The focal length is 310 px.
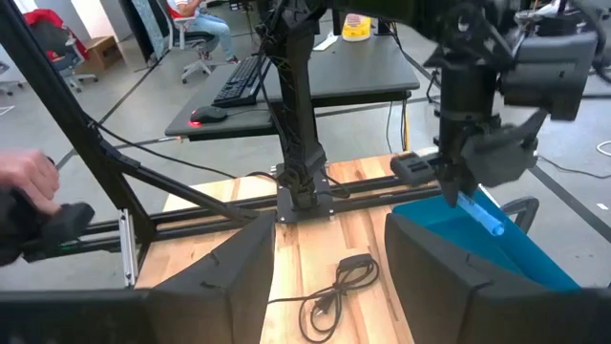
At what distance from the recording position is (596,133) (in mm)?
2192

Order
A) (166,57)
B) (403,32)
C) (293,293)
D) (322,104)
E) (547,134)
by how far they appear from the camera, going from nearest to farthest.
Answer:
(293,293) → (322,104) → (547,134) → (403,32) → (166,57)

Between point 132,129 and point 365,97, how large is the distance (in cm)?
293.9

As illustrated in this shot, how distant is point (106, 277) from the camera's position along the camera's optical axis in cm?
172.8

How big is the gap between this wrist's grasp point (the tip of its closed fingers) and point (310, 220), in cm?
58.9

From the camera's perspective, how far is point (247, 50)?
3.982 m

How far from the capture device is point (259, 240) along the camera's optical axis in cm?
8.0

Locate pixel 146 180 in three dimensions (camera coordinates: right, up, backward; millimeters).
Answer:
(-304, -12, -601)

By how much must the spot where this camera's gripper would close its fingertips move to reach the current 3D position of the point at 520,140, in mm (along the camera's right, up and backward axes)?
(224, 54, -219)

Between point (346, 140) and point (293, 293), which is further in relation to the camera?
point (346, 140)

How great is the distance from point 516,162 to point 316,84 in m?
0.668

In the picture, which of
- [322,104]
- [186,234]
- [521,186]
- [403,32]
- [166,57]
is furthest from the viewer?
[166,57]

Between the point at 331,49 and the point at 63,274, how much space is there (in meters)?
1.940

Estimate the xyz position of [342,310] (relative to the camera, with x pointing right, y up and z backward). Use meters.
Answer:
(0.068, -0.230, -0.521)

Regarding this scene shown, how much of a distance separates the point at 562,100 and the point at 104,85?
519.3 cm

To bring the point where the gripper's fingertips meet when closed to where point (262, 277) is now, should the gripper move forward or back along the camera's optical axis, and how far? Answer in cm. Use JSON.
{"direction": "back", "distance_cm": 2.9}

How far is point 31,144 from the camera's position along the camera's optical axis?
10.433 feet

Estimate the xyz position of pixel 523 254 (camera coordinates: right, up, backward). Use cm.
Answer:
(37.2, -13.5, -51.4)

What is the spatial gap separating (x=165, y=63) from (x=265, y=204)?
4876mm

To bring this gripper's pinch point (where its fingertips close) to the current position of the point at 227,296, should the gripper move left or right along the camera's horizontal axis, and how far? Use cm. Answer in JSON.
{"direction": "left", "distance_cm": 2.4}

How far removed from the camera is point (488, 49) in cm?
30.0

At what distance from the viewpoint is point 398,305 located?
1.683 ft

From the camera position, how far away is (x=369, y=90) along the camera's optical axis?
851 mm

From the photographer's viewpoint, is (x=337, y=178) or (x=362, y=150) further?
(x=362, y=150)

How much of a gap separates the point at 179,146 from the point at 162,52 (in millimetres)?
2849

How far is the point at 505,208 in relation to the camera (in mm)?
593

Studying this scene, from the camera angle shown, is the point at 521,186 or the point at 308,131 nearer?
the point at 308,131
